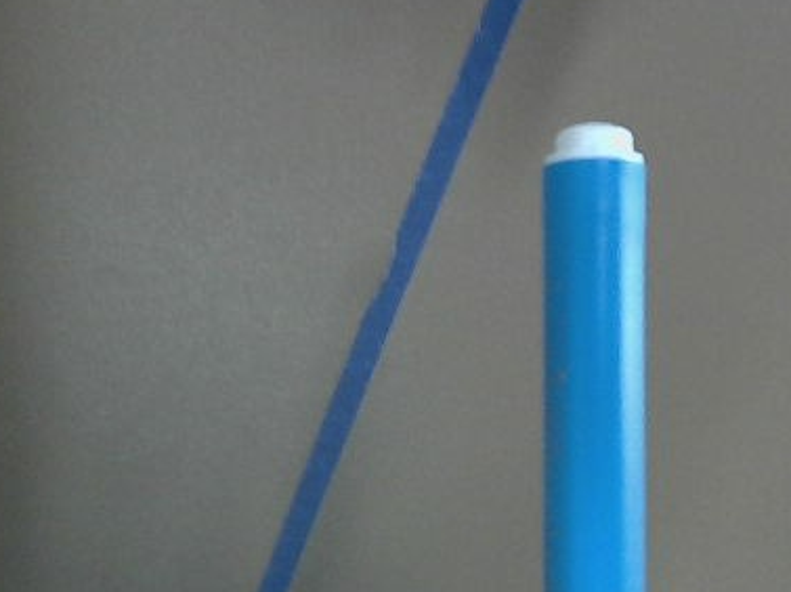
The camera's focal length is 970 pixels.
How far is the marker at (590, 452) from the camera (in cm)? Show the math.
True span ≈ 1.4 cm
Edges: (546, 452), (643, 452)
Span in the image = 643 − 546 = 97 px
Depth = focal length × true span ÷ span in the image = 970 × 1.4 ÷ 97 = 14.0 cm
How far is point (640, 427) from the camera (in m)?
0.14
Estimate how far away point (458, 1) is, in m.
0.31
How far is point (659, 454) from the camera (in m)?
0.38
